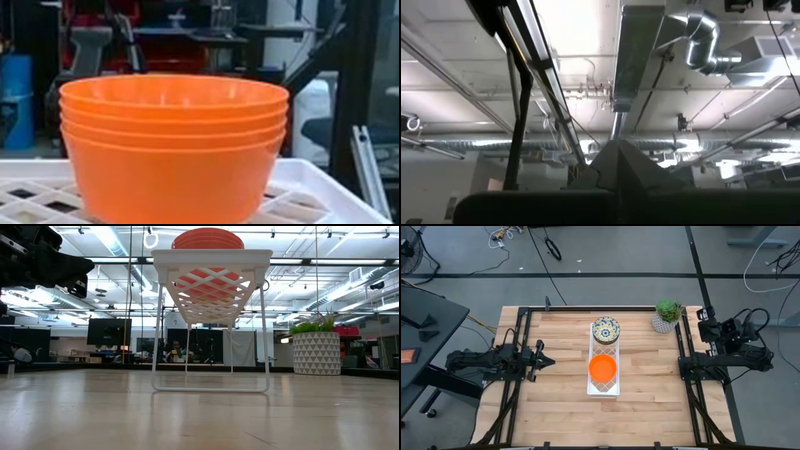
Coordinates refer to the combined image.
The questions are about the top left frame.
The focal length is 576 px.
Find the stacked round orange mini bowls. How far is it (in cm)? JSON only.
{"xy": [174, 145], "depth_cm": 25.0}
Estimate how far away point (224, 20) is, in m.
4.50
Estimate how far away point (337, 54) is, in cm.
76.7
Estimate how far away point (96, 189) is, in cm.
28.1
